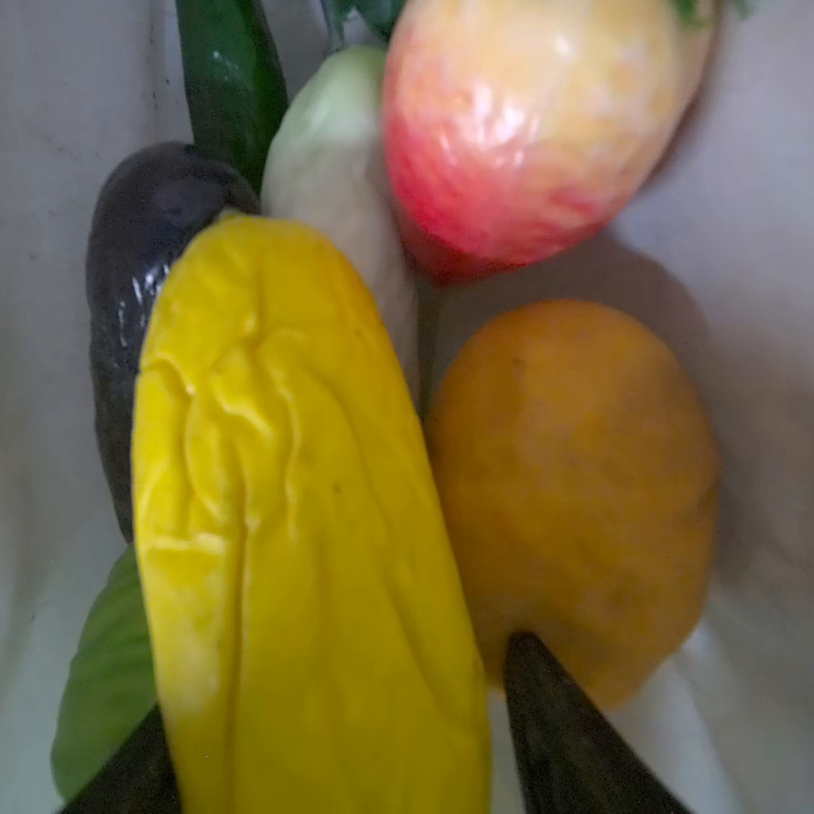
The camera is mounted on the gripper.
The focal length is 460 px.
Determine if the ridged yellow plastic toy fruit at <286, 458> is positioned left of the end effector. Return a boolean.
true

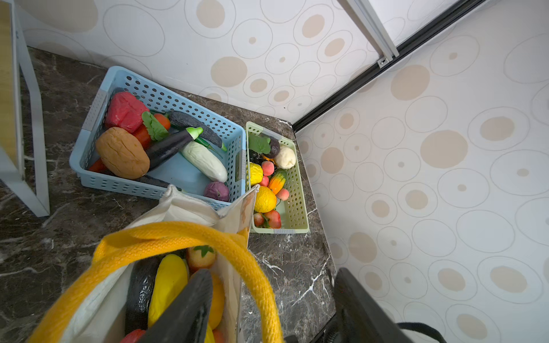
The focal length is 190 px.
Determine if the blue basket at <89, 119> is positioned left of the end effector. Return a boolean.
true

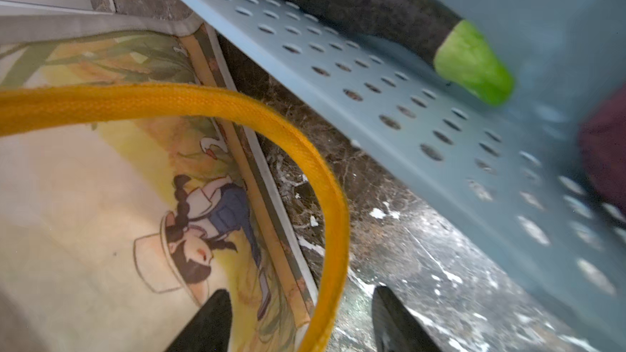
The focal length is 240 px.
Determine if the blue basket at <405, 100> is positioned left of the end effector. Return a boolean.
false

